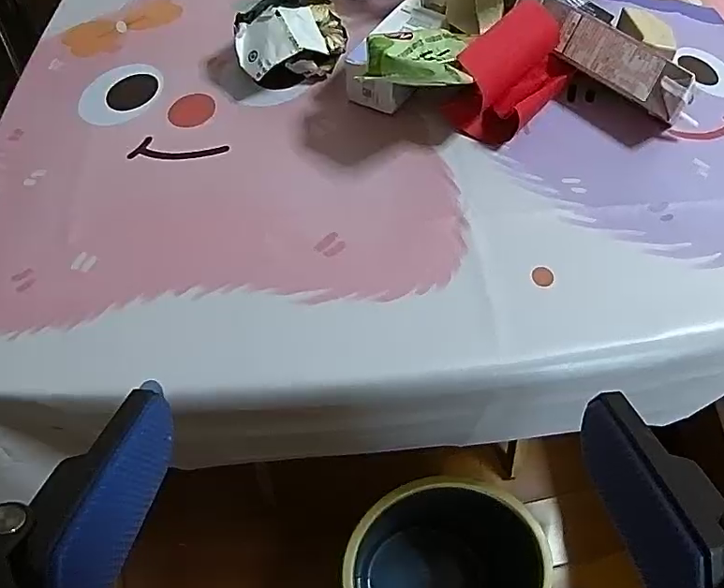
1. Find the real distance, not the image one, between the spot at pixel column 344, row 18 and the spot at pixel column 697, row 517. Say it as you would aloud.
seventeen inches
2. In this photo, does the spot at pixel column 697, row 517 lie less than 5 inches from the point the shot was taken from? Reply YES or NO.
YES
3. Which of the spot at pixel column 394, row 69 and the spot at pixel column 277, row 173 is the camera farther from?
the spot at pixel column 277, row 173
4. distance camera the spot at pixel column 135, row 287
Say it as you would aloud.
twelve inches
